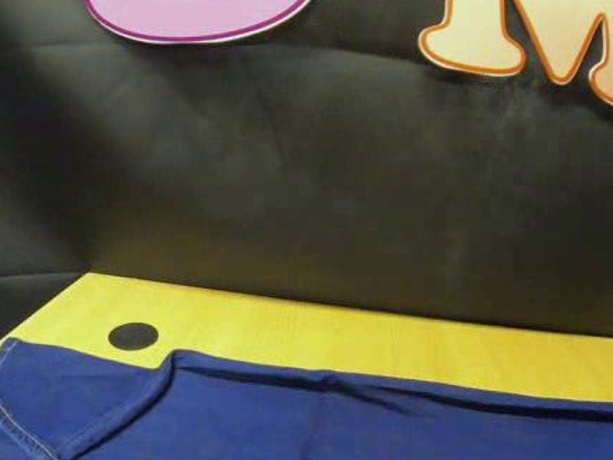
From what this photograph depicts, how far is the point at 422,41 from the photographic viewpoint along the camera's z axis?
1.320 feet

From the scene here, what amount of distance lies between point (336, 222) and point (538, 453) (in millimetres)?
324

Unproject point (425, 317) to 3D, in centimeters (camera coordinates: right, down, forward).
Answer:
(14.4, 11.5, 51.9)

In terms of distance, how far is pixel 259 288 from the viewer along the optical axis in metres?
0.52

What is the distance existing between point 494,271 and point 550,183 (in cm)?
13.1

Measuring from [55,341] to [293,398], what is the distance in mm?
257

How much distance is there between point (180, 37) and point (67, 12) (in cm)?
15.0

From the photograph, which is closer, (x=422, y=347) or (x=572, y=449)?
(x=572, y=449)

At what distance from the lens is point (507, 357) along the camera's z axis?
453mm

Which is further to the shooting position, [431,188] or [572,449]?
[431,188]

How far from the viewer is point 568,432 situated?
0.30m

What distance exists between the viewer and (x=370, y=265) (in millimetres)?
499

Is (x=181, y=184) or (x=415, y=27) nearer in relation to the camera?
(x=415, y=27)

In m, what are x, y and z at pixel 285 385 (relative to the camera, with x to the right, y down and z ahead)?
(-0.016, 0.147, 0.356)

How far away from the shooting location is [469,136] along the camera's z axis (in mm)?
438

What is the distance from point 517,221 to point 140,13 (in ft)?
1.56

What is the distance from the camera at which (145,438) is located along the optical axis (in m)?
0.28

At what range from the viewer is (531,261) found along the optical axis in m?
0.48

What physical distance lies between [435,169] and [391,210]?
0.07 m

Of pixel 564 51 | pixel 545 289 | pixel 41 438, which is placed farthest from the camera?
pixel 545 289

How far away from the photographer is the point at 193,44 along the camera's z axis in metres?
0.42

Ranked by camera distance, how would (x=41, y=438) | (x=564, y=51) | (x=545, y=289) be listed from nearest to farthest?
(x=41, y=438) → (x=564, y=51) → (x=545, y=289)

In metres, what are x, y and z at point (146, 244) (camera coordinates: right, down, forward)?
(-0.188, 0.015, 0.510)
